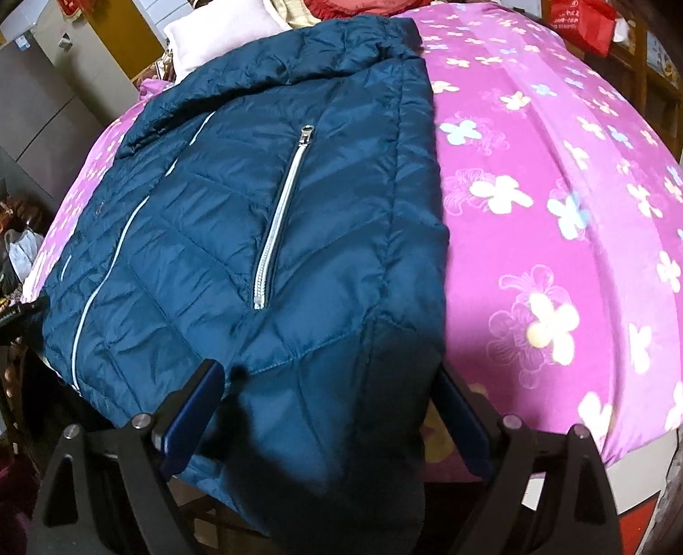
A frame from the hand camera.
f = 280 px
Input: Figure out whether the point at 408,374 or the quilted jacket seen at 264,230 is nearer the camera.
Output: the point at 408,374
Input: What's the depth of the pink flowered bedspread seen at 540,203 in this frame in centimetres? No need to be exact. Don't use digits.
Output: fifteen centimetres
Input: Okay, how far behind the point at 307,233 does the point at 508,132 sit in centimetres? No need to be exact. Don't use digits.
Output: four centimetres
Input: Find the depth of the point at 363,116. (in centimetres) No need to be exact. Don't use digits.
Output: twenty centimetres
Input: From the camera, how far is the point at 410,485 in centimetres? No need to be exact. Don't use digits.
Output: eight centimetres
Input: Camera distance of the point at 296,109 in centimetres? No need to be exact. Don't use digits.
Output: twenty-three centimetres
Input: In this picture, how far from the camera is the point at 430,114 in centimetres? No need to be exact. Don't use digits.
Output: nineteen centimetres
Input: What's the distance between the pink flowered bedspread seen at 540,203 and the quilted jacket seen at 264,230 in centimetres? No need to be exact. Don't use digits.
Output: nineteen centimetres
